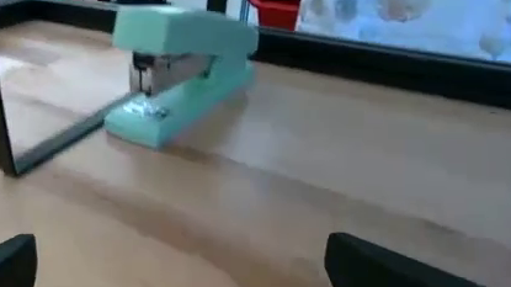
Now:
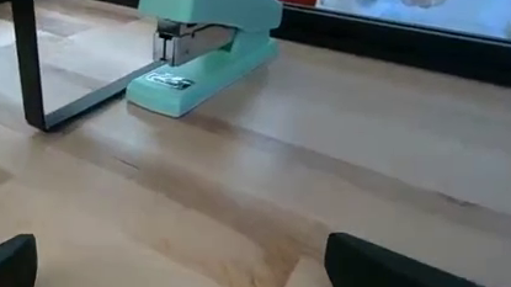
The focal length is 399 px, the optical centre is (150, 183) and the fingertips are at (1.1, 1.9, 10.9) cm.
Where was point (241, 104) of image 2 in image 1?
[220, 132]
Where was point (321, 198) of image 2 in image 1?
[302, 230]
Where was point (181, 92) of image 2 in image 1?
[160, 122]
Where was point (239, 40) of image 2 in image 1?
[216, 66]
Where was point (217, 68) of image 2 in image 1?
[195, 96]
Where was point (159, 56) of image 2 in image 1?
[136, 86]
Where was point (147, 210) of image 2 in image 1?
[126, 250]
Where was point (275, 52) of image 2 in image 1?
[253, 77]
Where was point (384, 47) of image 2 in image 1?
[361, 68]
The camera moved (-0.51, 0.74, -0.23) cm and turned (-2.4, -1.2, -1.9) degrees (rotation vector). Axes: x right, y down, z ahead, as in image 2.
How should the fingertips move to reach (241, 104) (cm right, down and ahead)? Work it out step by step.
Same point in image 1: (220, 132)
Lens distortion: small
Without the rotation = (220, 132) rotated by (2.4, 1.2, 1.9) degrees = (231, 117)
Shift in y = 117 − 104 = 13 px
Pixels from centre = 117 − 183 = -66 px
Depth = (focal length × move down − pixels from centre × move ahead) / shift = (399 × 0.74 − (-66) × (-0.23)) / 13 = (295.26 − 15.18) / 13 = 280.08 / 13 = 21.5 cm
Right of the camera = (x − centre x) × depth / focal length = (241 − 150) × 21.5 / 399 = 4.9 cm
Down from the camera = (y − centre y) × depth / focal length = (104 − 183) × 21.5 / 399 = -4.3 cm
Offset = (right, down, depth) − fingertips = (4.9, -4.3, 21.5) − (1.1, 1.9, 10.9) = (3.8, -6.2, 10.6) cm
If I closed now, would that point be between the fingertips? no
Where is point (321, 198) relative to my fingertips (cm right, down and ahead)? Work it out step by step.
Same point in image 1: (302, 230)
Lens distortion: small
Without the rotation = (302, 230) rotated by (2.4, 1.2, 1.9) degrees = (310, 219)
Shift in y = 219 − 198 = 21 px
Pixels from centre = 219 − 183 = 36 px
Depth = (focal length × move down − pixels from centre × move ahead) / shift = (399 × 0.74 − 36 × (-0.23)) / 21 = (295.26 − (-8.28)) / 21 = 303.54 / 21 = 14.5 cm
Right of the camera = (x − centre x) × depth / focal length = (321 − 150) × 14.5 / 399 = 6.2 cm
Down from the camera = (y − centre y) × depth / focal length = (198 − 183) × 14.5 / 399 = 0.5 cm
Offset = (right, down, depth) − fingertips = (6.2, 0.5, 14.5) − (1.1, 1.9, 10.9) = (5.1, -1.4, 3.6) cm
If I closed now, would that point be between the fingertips? no
